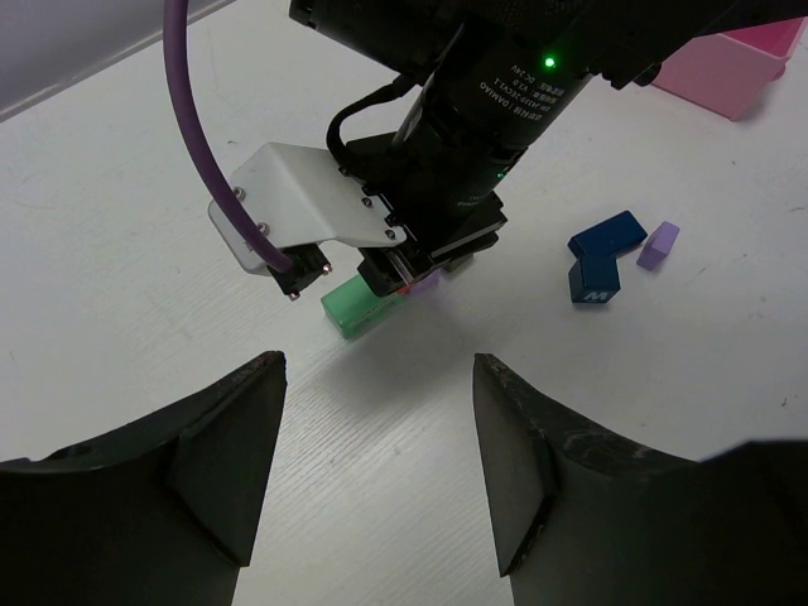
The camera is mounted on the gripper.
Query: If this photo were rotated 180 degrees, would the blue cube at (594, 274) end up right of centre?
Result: no
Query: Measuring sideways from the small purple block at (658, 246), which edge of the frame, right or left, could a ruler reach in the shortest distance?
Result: right
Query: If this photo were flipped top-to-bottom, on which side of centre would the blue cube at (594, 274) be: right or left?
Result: right
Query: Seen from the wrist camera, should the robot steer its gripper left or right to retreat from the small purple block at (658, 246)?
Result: left
